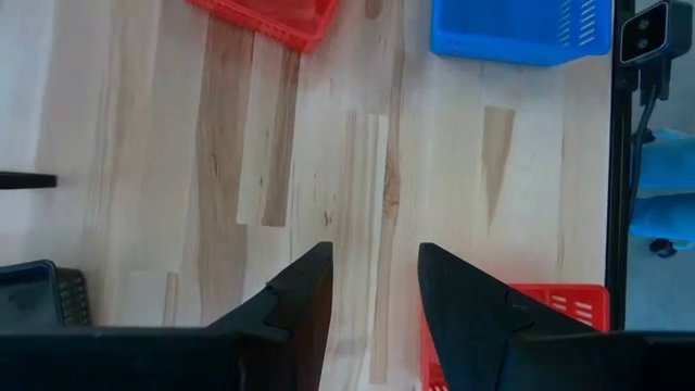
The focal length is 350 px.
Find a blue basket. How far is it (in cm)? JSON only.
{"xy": [544, 33], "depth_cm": 35.7}
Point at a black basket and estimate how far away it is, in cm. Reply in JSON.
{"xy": [39, 278], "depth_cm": 28.5}
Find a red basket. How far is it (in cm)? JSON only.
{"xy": [580, 300], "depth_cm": 30.2}
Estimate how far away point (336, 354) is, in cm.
32.4
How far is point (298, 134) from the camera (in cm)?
33.2
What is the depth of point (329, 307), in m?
0.10
